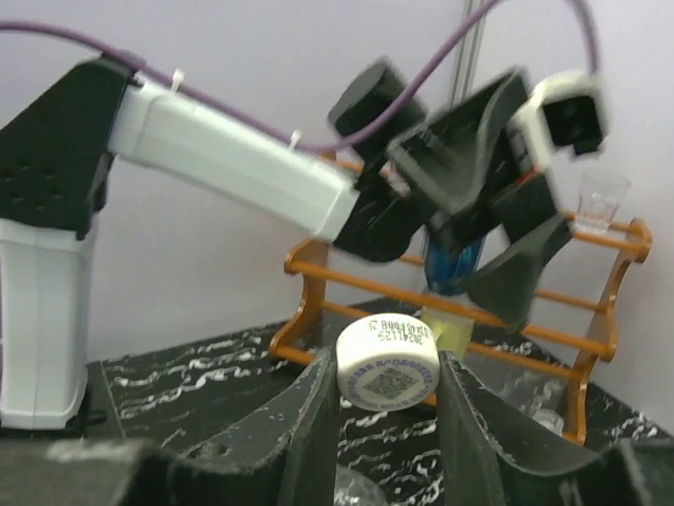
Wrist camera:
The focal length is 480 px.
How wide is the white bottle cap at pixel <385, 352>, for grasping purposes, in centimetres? 2.7 cm
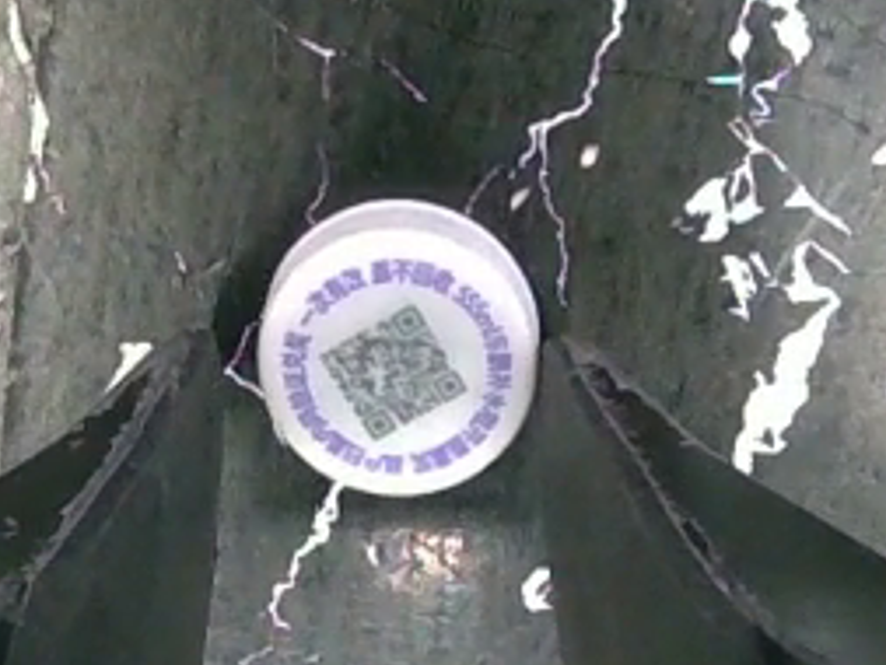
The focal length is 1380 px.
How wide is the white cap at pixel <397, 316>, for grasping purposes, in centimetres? 2.8 cm
